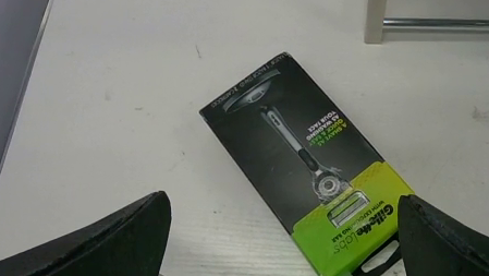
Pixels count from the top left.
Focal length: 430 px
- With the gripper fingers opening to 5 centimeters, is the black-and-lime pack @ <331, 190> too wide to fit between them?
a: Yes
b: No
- a
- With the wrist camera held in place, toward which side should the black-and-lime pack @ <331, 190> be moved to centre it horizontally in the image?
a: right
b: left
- b
